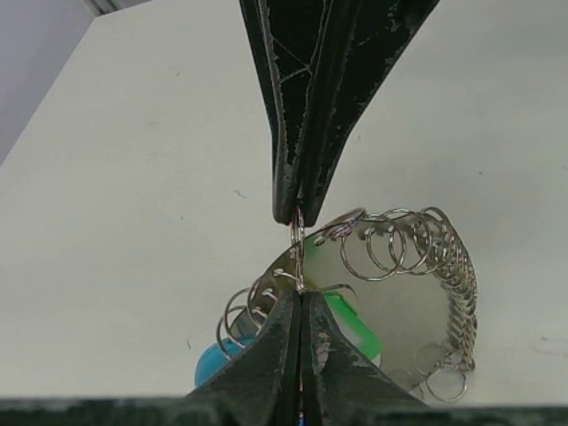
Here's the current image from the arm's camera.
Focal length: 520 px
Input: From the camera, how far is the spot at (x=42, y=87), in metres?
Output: approx. 0.745 metres
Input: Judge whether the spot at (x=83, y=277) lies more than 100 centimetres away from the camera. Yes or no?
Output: no
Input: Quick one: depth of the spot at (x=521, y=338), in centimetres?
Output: approx. 28.4 centimetres
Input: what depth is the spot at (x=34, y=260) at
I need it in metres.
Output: approx. 0.528 metres
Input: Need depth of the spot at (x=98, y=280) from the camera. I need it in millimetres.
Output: approx. 469 millimetres
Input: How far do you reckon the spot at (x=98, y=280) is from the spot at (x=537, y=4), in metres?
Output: approx. 0.443 metres
